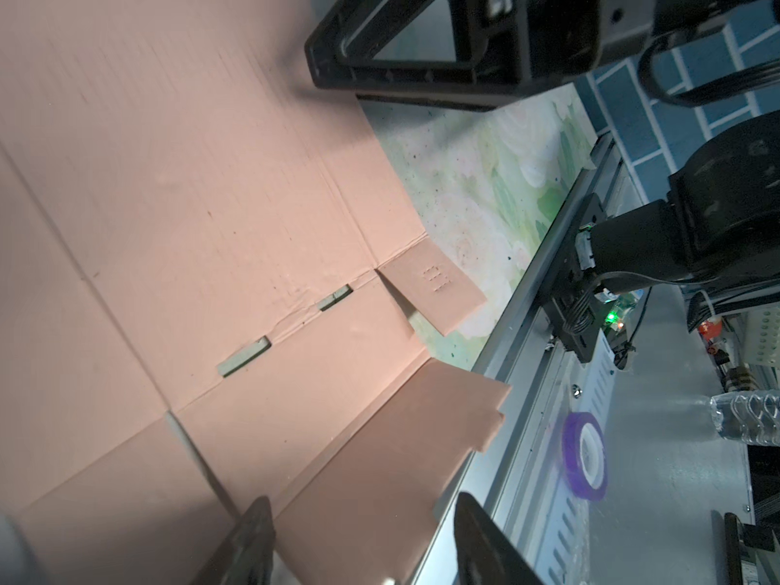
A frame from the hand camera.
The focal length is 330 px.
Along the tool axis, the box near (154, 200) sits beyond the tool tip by 5.6 cm.
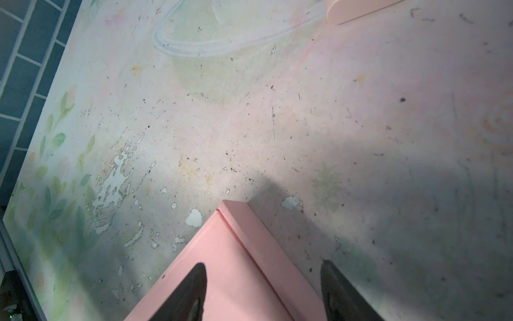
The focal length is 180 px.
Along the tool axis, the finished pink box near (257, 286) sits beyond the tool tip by 0.7 cm.
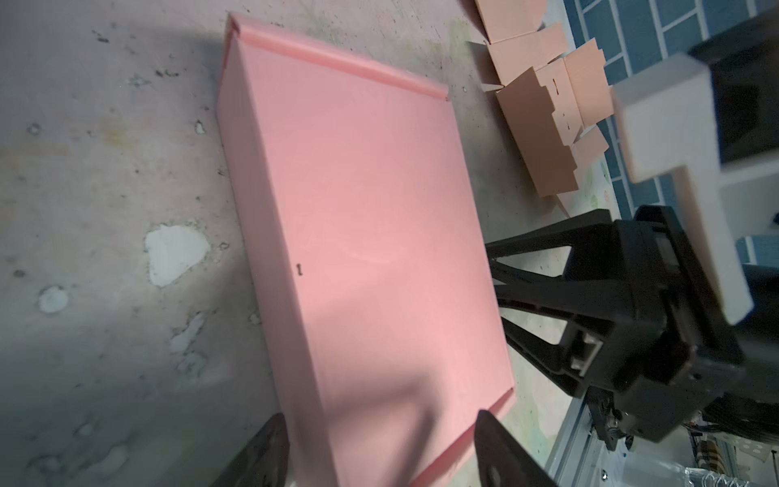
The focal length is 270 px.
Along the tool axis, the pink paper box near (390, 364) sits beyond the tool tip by 1.0 cm.
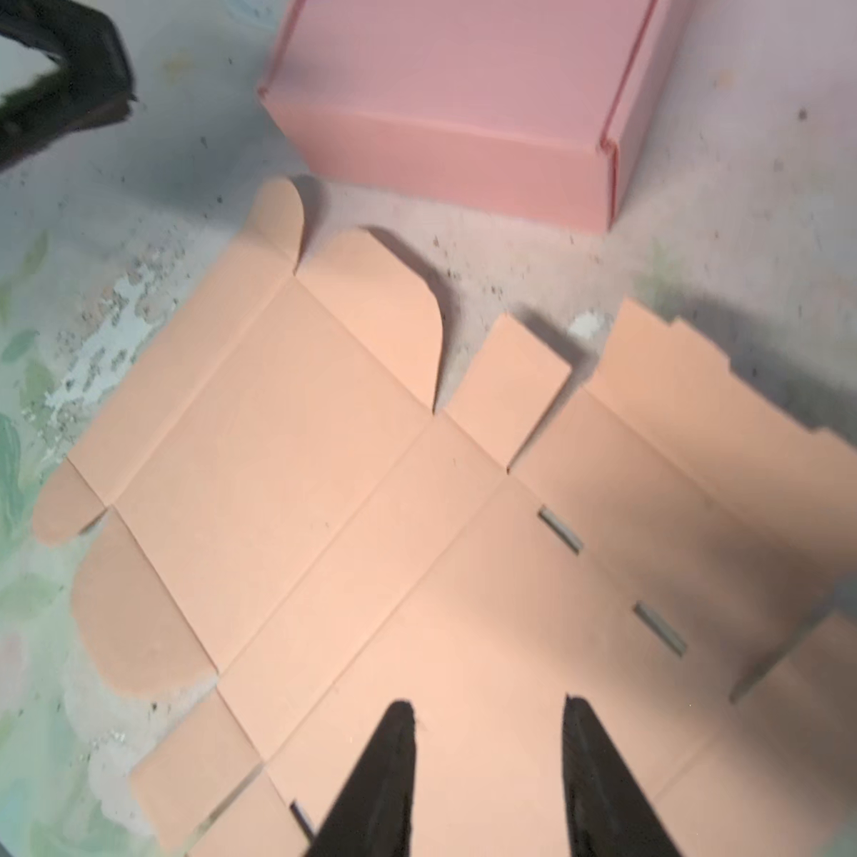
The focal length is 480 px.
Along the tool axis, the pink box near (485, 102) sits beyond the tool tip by 14.5 cm.
